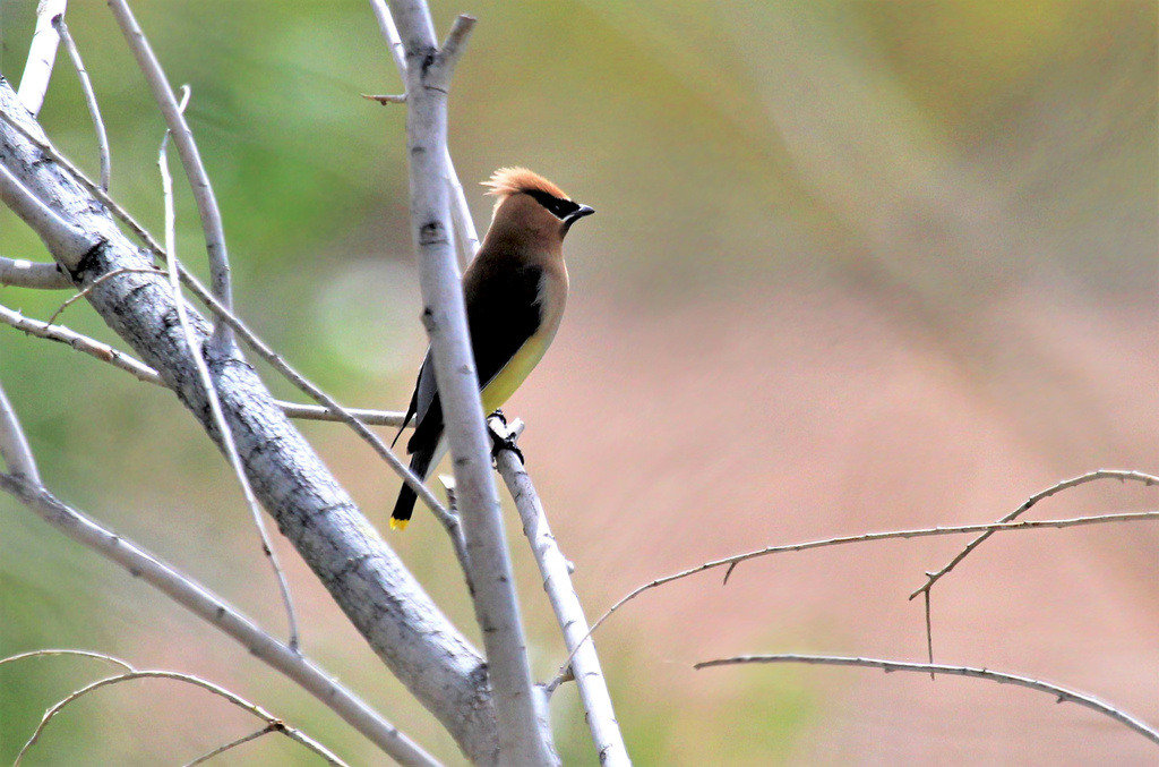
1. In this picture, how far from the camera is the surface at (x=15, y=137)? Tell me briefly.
Roughly 38.1 cm.
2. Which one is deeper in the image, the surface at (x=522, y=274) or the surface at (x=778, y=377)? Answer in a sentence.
The farther one is the surface at (x=778, y=377).
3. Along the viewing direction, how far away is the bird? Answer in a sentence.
It's 54.9 cm away.
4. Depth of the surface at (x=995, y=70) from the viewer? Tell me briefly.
Somewhere near 60.2 cm.
